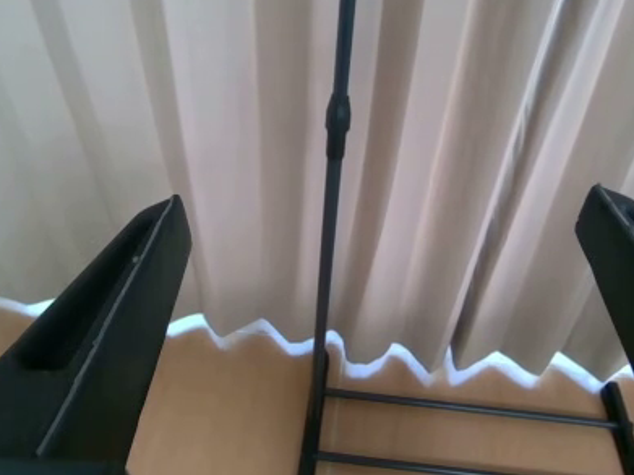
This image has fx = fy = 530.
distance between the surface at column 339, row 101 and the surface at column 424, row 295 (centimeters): 65
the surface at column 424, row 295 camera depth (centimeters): 121
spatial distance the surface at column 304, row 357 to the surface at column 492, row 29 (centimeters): 91
